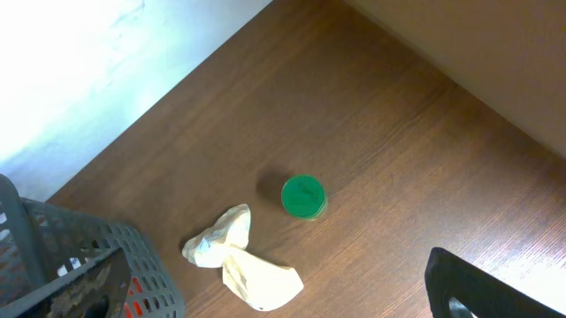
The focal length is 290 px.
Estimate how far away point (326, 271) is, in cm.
47.5
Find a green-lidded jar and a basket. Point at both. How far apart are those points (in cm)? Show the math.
Green-lidded jar: at (303, 194), depth: about 43.6 cm
Basket: at (54, 238), depth: about 33.5 cm
Gap in the image plane: about 30.5 cm
Depth gap = 43.6 - 33.5 = 10.1 cm
Straight-line distance = sqrt(gap in the image plane^2 + depth gap^2) = sqrt(30.5^2 + 10.1^2) = 32.1 cm
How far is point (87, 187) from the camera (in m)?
0.63
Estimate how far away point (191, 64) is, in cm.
63.7
